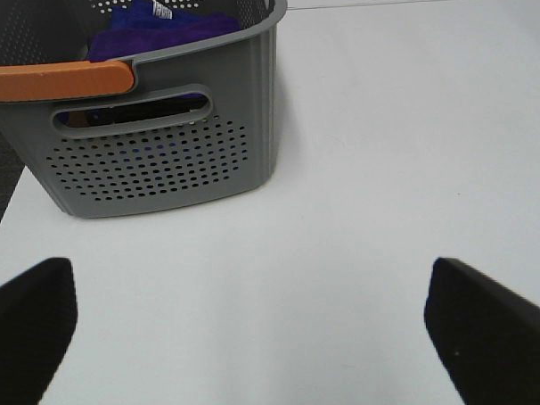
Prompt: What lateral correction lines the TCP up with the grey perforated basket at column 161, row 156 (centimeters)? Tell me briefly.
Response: 7.4cm left or so.

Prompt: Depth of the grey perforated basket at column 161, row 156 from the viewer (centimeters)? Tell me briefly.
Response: The depth is 37.2cm.

